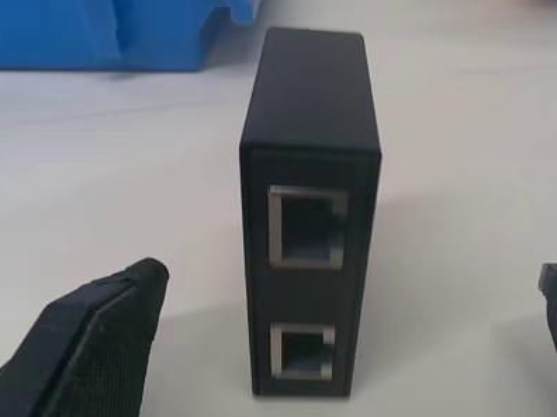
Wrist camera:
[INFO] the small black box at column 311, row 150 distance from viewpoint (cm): 7.6
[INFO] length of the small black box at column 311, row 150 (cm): 7.2
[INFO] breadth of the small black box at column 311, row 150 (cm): 1.9
